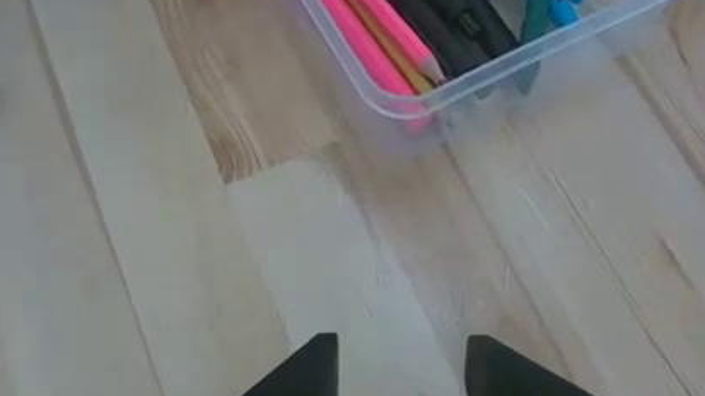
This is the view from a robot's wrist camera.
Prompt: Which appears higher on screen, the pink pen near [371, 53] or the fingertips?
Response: the pink pen near [371, 53]

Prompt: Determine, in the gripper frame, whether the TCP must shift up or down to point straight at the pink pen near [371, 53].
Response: up

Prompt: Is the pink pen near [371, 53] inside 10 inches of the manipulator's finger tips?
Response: yes

